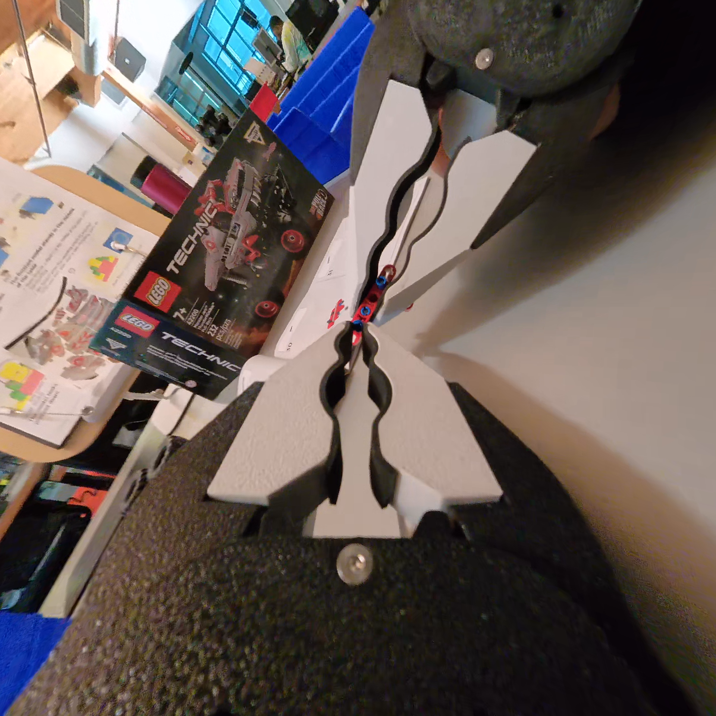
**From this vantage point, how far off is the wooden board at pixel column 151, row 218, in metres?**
0.416

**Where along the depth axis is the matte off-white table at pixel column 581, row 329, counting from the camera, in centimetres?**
13.1

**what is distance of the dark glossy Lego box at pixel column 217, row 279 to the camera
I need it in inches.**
12.9

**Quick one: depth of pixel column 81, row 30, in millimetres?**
3691

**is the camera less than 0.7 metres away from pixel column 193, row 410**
Yep

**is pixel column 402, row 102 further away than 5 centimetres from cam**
Yep

